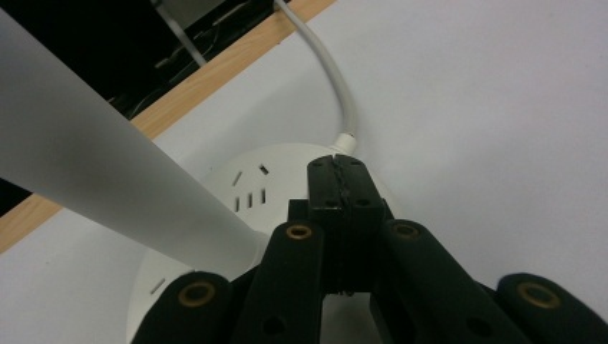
depth of the surface at column 85, row 255
(Unit: centimeters) Roughly is fine. Return JSON.
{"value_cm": 21}
Can you measure the surface at column 58, row 39 to the surface at column 277, row 156? (Unit: centimeters) Roughly is fine. Return JSON.
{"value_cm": 179}
How much distance separates the camera from the surface at column 450, row 55? (Unit: centimeters) Roughly is fine. Return JSON.
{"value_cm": 18}
